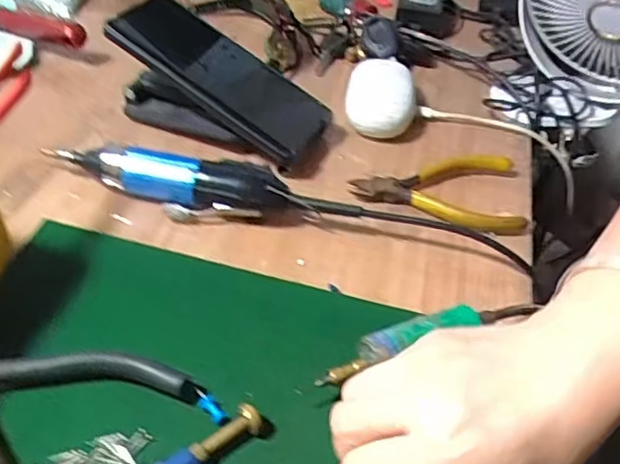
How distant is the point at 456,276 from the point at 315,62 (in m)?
0.283

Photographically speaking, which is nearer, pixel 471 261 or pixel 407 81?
pixel 471 261

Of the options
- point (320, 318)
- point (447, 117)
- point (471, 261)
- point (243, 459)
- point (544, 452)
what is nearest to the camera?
point (544, 452)

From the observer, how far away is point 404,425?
23.4 centimetres

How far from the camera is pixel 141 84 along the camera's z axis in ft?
1.589

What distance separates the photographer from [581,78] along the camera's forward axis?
1.882 feet

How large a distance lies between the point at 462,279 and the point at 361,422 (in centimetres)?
16.9

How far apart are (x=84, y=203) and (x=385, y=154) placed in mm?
231

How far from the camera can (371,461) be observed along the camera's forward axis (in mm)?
234

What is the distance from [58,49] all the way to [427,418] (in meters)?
0.484

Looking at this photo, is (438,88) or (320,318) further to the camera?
(438,88)

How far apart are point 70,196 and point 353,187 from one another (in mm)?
198

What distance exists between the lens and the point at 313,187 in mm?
444

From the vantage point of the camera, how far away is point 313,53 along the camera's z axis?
59.3 cm

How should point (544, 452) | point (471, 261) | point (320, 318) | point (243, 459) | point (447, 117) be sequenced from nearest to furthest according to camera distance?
point (544, 452)
point (243, 459)
point (320, 318)
point (471, 261)
point (447, 117)

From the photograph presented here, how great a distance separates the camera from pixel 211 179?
397 mm

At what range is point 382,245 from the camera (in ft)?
1.321

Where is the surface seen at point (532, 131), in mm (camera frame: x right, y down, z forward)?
(190, -86, 518)

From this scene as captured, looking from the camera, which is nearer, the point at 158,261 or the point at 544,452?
the point at 544,452

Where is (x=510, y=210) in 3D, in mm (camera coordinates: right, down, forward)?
(149, -16, 451)

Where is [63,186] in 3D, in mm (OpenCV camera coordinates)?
(-171, -32, 427)

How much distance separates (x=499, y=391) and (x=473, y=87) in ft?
1.332

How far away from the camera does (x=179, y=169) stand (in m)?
0.397
